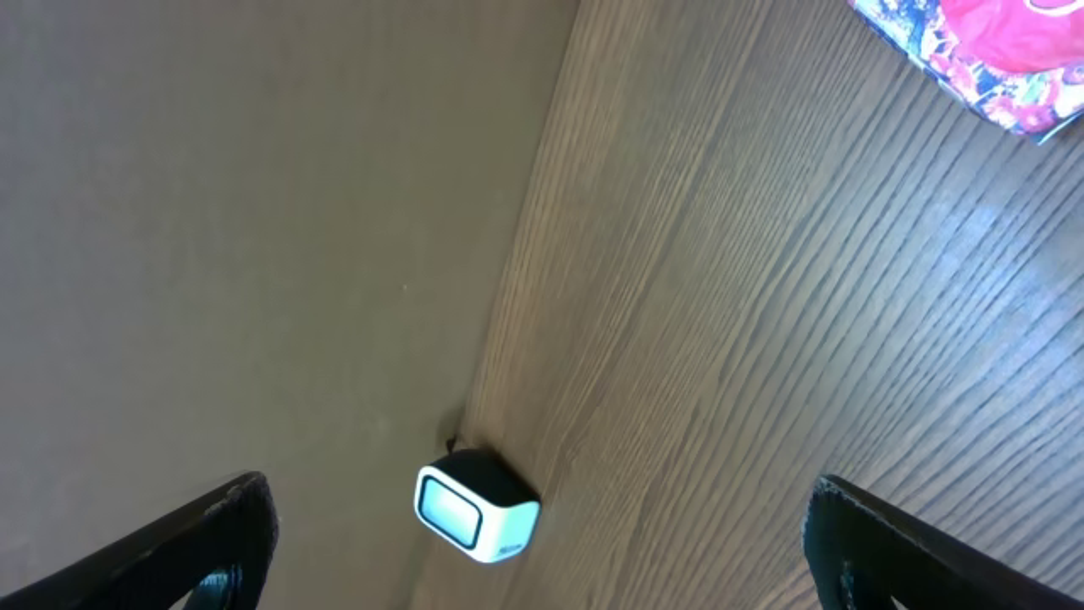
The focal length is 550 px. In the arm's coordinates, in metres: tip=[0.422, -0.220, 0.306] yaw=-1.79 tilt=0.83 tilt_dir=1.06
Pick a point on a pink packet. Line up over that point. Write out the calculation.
Pink packet: at (1000, 51)
Where the gripper would land: (944, 286)
Error right in the picture ≈ 0.015 m
Error up in the picture ≈ 0.111 m
Picture right, in the arm's axes = (cos(yaw), sin(yaw)) = (cos(-1.79), sin(-1.79)) = (-0.217, -0.976)
Picture up, in the arm's axes = (-sin(yaw), cos(yaw)) = (0.976, -0.217)
Move = error right × picture right + error up × picture up = 0.015 × (-0.217, -0.976) + 0.111 × (0.976, -0.217) = (0.105, -0.039) m
Goal = tip + move = (0.422, -0.220) + (0.105, -0.039) = (0.527, -0.259) m
Length of the move = √(0.105² + (-0.039)²) = 0.112 m
Lined up before the move (within 0.02 m)? 0.112 ≥ 0.02, so no
